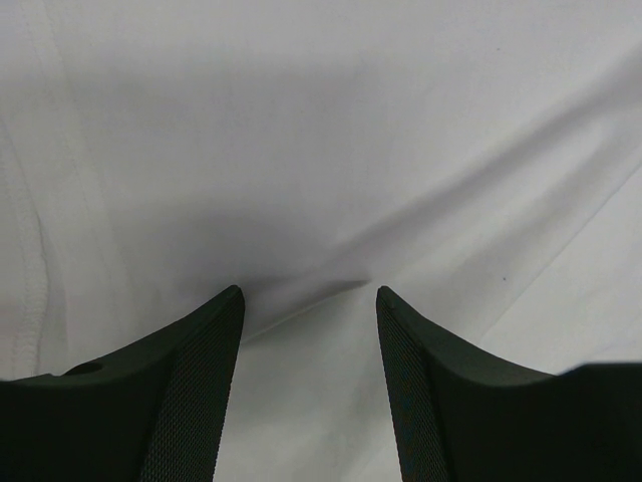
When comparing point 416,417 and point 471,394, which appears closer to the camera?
point 471,394

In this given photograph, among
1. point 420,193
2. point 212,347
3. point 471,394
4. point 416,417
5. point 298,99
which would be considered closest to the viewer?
point 471,394

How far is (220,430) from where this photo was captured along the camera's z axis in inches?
4.60

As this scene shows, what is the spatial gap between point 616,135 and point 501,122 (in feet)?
0.20

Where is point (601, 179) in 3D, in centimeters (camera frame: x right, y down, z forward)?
(13.0, -3.1, 18.1)

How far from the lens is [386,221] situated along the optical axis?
161 mm

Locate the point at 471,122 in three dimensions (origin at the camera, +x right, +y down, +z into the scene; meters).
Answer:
(0.060, -0.050, 0.158)

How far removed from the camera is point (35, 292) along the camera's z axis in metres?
0.14

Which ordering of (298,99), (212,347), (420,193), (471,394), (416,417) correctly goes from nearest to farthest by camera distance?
1. (471,394)
2. (416,417)
3. (212,347)
4. (298,99)
5. (420,193)

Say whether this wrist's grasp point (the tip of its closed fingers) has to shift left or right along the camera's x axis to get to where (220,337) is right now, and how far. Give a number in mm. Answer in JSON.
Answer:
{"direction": "left", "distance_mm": 25}

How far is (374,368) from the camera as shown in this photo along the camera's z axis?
17.9 cm

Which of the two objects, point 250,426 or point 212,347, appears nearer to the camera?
point 212,347

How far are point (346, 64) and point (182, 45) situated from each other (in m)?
0.06

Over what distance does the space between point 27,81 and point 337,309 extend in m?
0.13

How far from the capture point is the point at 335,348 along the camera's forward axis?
0.563 ft

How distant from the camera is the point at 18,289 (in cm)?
13.4

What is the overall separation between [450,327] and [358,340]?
0.149 ft

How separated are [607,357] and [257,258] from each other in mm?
203

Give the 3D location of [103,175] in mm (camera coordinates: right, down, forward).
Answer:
(-74, -24, 131)

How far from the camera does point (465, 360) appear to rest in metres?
0.08

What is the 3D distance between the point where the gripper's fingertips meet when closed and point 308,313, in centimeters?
1.7

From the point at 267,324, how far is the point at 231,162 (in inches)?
2.60

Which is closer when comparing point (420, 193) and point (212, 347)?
point (212, 347)

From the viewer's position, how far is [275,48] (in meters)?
0.13

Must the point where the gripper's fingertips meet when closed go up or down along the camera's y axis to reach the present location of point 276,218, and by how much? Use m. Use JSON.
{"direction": "up", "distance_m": 0.029}

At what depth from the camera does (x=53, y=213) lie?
0.427ft

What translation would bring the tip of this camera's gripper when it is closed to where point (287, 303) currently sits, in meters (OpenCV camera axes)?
(-0.008, 0.005, 0.011)
